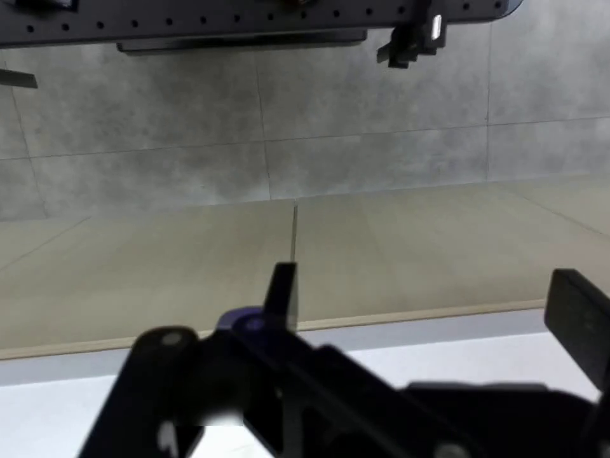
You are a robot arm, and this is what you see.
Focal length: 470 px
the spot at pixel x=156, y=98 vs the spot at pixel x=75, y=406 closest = spot at pixel x=75, y=406
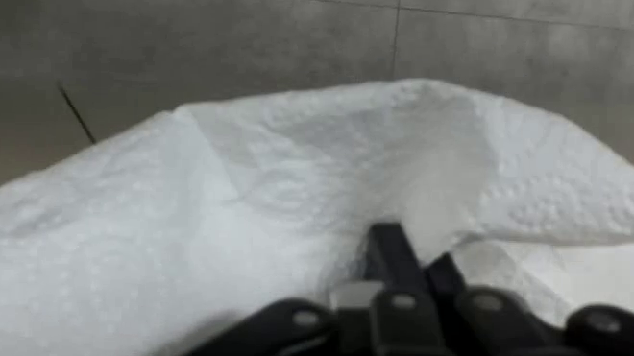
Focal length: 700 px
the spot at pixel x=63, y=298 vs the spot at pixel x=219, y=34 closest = spot at pixel x=63, y=298
